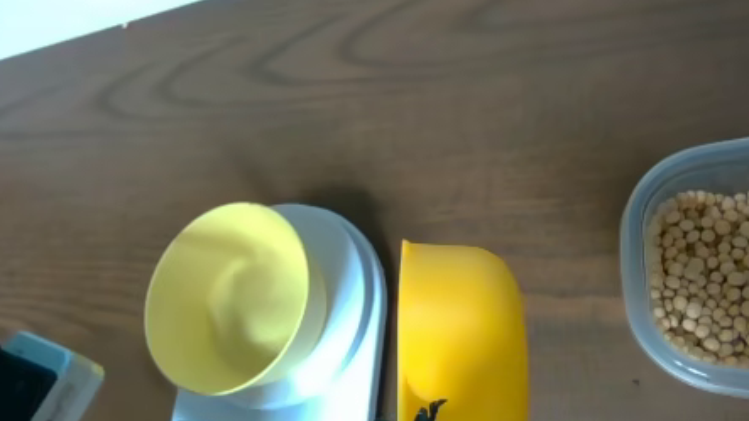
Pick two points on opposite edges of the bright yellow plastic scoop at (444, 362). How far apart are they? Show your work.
Actual size ≈ 2.8 cm
Opposite edges: (398, 362), (526, 362)
Size in pixels = 526 - 398 = 128 px
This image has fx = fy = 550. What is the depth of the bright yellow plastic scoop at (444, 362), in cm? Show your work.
Distance from the camera = focal length * actual size / size in pixels = 550 * 2.8 / 128 = 12.0 cm
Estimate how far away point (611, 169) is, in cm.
35.0
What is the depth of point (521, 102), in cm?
38.8
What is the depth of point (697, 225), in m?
0.274
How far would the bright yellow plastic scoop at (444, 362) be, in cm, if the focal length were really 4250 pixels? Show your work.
Distance from the camera = focal length * actual size / size in pixels = 4250 * 2.8 / 128 = 93.0 cm
